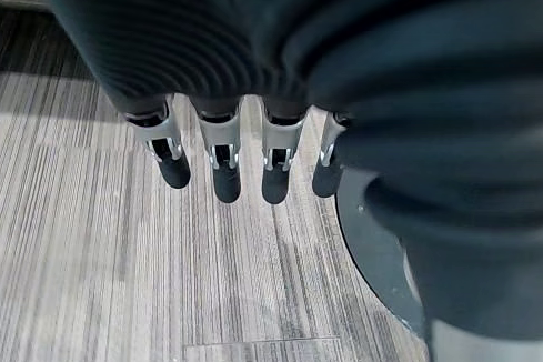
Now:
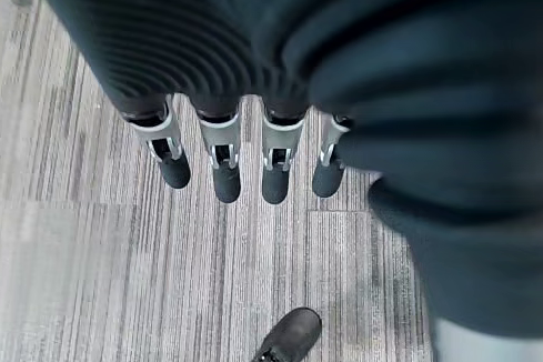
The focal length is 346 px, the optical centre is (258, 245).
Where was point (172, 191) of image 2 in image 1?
[31, 338]
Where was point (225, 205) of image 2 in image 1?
[94, 349]
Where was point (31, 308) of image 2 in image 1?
out of view
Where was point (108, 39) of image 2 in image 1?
on the gripper
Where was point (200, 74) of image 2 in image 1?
on the gripper
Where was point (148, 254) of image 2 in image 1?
out of view
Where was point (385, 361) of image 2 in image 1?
out of view
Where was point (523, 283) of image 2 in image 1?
on the gripper
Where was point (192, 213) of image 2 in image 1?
out of view
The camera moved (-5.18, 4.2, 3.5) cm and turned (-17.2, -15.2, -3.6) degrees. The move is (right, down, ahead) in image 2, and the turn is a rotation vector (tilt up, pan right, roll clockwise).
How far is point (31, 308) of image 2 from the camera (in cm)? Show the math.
Match in image 1: out of view, so can't triangulate
Estimated depth ≈ 58.4 cm
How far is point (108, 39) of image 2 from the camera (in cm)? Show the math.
Match in image 1: it moves with the camera, so can't triangulate
Estimated depth ≈ 6.5 cm
